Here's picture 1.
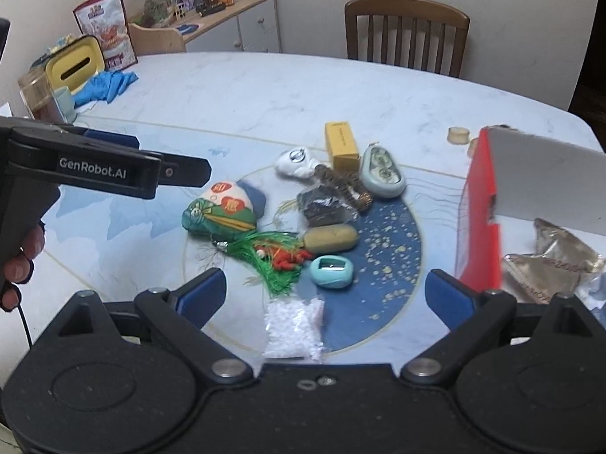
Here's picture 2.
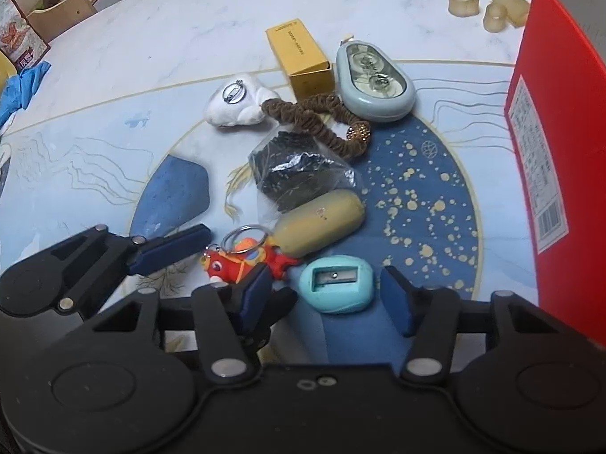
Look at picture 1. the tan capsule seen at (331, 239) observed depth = 314 mm.
